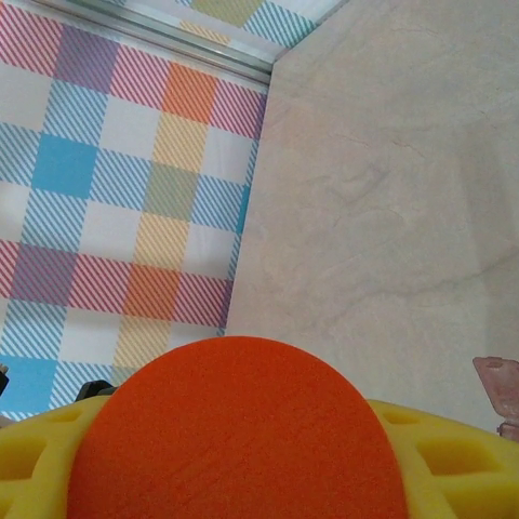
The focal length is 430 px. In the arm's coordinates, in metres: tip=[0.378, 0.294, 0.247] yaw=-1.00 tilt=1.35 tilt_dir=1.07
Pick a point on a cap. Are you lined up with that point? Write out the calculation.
Cap: at (240, 437)
Spot straight below the gripper: right of the image
Error right in the image ≈ 0.023 m, after correcting for the viewing angle (in raw pixels, the point is left of the landing spot)
Error up in the image ≈ -0.008 m
Image right, in the arm's axes = (cos(yaw), sin(yaw)) = (cos(-1.00), sin(-1.00)) = (0.540, -0.841)
Image up, in the arm's axes = (-sin(yaw), cos(yaw)) = (0.841, 0.540)
Move = error right × image right + error up × image up = 0.023 × (0.540, -0.841) + (-0.008) × (0.841, 0.540) = (0.006, -0.024) m
Goal = tip + move = (0.378, 0.294) + (0.006, -0.024) = (0.384, 0.270) m
Distance to move = √(0.006² + (-0.024)²) = 0.025 m
Lined up (within 0.02 m)? 0.025 ≥ 0.02, so no
